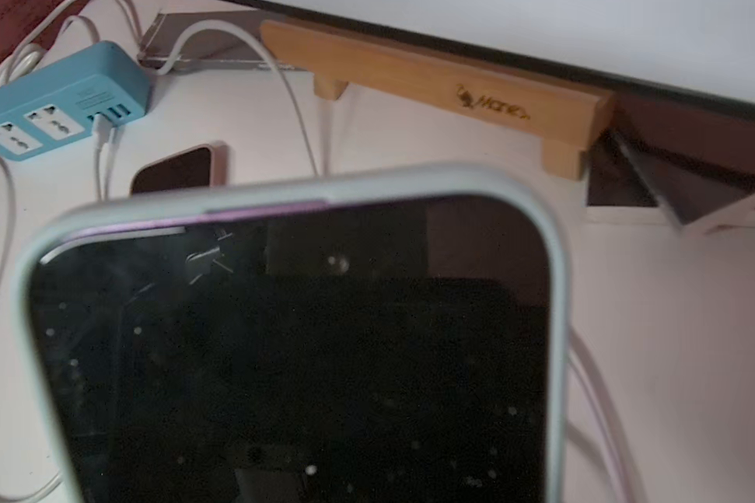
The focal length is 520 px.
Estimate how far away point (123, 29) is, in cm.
48.9
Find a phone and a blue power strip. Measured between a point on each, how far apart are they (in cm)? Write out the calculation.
Phone: pixel (296, 434), depth ~ 8.0 cm
Blue power strip: pixel (61, 102), depth ~ 41.4 cm
Offset across the image ~ 25.6 cm
Depth offset = 41.4 - 8.0 = 33.4 cm
Distance = sqrt(offset across the image**2 + depth offset**2) = sqrt(25.6**2 + 33.4**2) = 42.1 cm
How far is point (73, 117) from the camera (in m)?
0.429
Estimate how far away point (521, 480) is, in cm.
8.0
